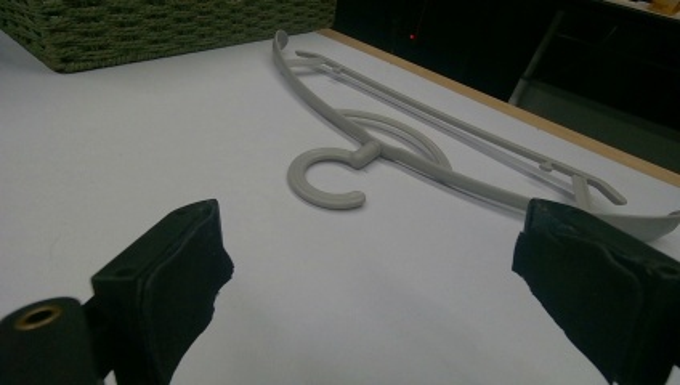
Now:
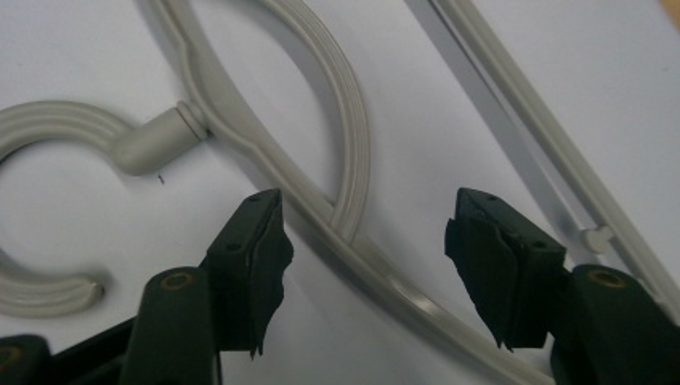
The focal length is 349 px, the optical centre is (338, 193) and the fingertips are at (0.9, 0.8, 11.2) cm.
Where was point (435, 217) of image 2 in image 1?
[478, 173]
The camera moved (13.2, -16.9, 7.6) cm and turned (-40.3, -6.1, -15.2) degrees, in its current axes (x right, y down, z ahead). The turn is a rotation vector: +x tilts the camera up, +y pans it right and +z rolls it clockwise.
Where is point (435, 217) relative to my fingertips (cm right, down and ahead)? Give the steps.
In image 1: (478, 173)
Lens distortion: small
Without the rotation = (478, 173) rotated by (40.3, 6.1, 15.2) degrees = (621, -77)
Disparity in y = -77 - 217 = -294 px
Pixels from centre = -77 - 193 = -270 px
Depth = (focal length * move down - pixels from centre * move ahead) / disparity = (349 * (-16.9) - (-270) * 7.6) / (-294) = (-5898.1 - (-2052)) / (-294) = -3846.1 / (-294) = 13.1 cm
Right of the camera = (x - centre x) * depth / focal length = (435 - 338) * 13.1 / 349 = 3.6 cm
Down from the camera = (y - centre y) * depth / focal length = (217 - 193) * 13.1 / 349 = 0.9 cm
Offset = (right, down, depth) - fingertips = (3.6, 0.9, 13.1) - (0.9, 0.8, 11.2) = (2.7, 0.1, 1.9) cm
Would the fingertips close on that exact spot? no
